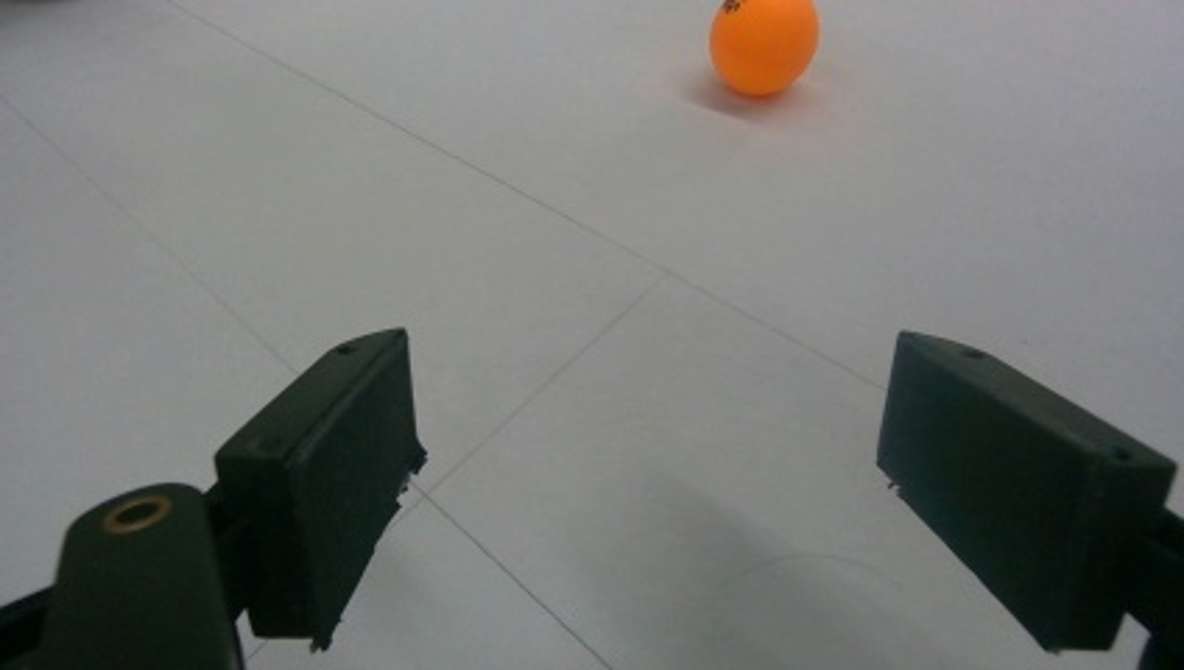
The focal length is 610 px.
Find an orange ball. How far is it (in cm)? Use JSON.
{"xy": [763, 29], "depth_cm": 21.4}
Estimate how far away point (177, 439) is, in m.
0.147
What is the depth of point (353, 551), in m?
0.076
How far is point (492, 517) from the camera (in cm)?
13.3
